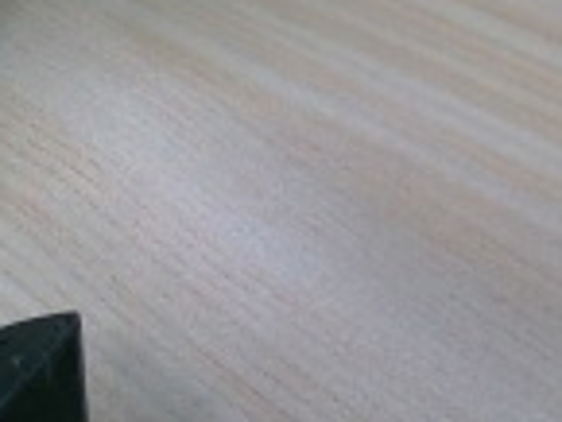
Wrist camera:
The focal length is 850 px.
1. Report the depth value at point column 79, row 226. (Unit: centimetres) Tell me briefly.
Estimated at 12.5 cm.
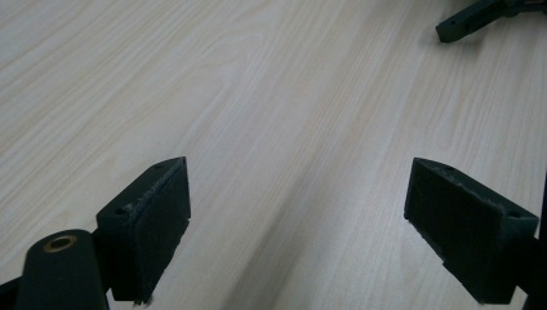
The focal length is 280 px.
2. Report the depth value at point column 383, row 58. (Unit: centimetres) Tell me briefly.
Estimated at 22.9 cm.
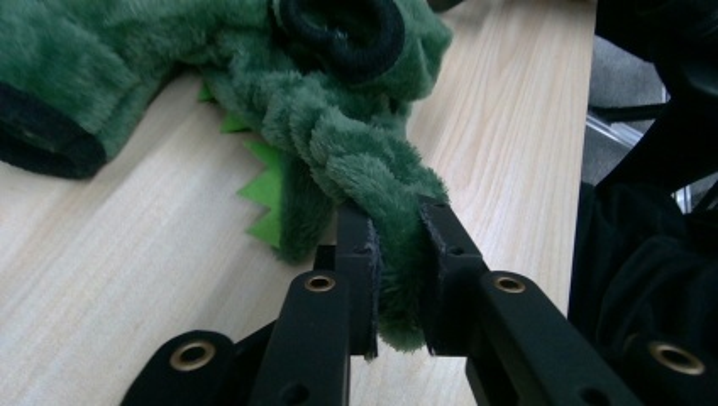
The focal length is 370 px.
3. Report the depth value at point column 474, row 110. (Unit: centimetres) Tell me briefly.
Estimated at 22.5 cm.
